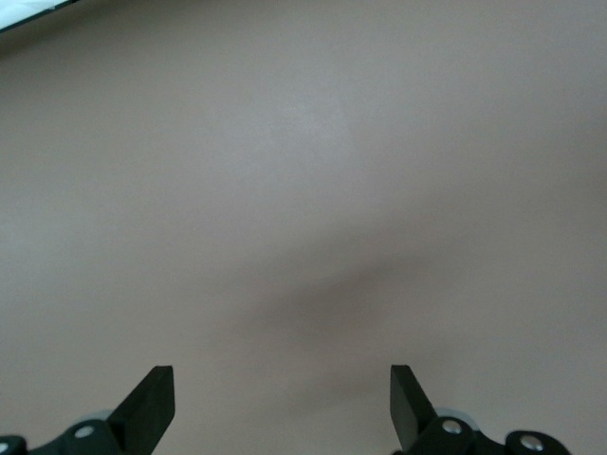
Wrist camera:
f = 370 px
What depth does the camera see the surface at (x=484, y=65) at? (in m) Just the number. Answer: 0.509
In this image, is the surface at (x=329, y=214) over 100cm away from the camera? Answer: nope
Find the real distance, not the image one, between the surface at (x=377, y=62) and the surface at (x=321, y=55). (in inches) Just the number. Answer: 3.2
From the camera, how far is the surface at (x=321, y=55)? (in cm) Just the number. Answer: 51.4
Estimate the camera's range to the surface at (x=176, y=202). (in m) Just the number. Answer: 0.555
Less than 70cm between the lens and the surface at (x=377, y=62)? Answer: yep
